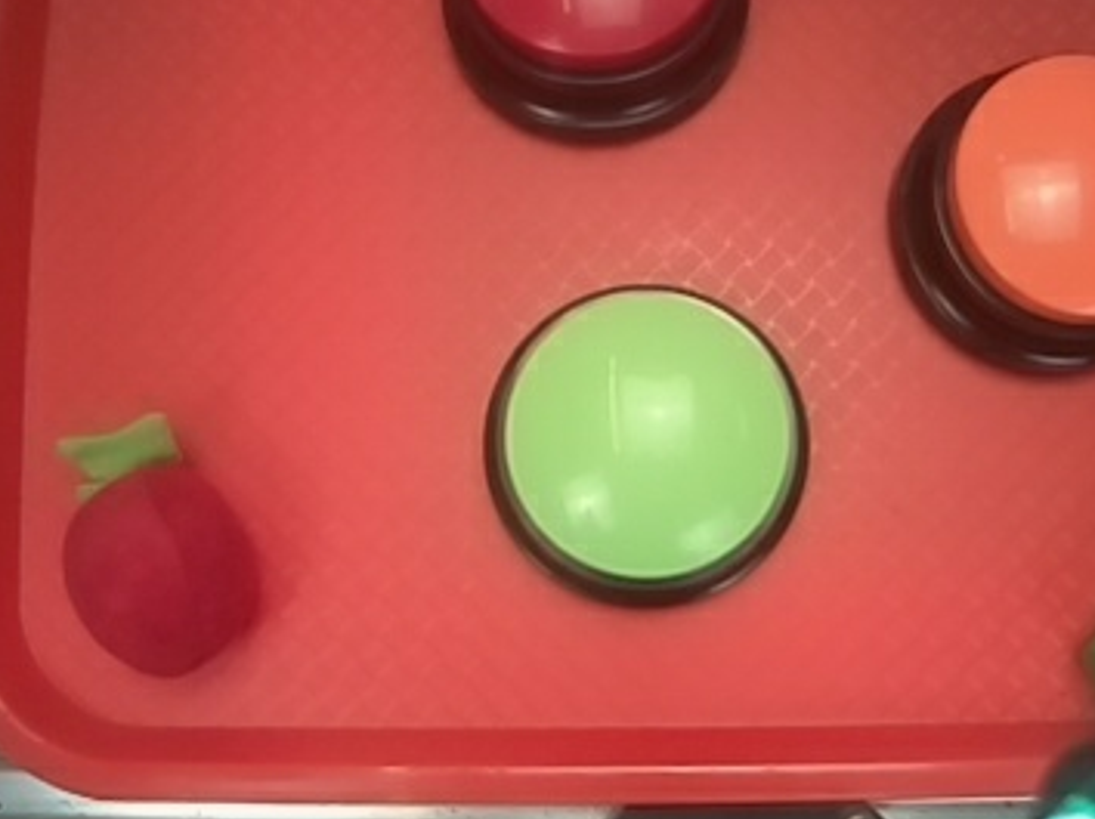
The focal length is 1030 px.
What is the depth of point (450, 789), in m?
0.27
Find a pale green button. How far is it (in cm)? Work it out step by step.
Pixel: (648, 440)
Opposite edges: (646, 288), (646, 604)
Apparent span = 604 - 288 = 316 px
True span ≈ 8.1 cm
Distance = focal length * true span / apparent span = 1030 * 8.1 / 316 = 26.4 cm
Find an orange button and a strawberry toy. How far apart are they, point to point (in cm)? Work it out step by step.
Orange button: at (1056, 214), depth ≈ 25.5 cm
Strawberry toy: at (159, 560), depth ≈ 24.6 cm
Offset in the image plane ≈ 23.9 cm
Depth offset = 25.5 - 24.6 = 0.9 cm
Distance = sqrt(offset in the image plane^2 + depth offset^2) = sqrt(23.9^2 + 0.9^2) = 23.9 cm
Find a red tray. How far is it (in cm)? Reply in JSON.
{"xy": [341, 239], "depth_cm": 28.5}
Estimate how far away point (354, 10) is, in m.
0.29
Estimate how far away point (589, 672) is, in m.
0.28
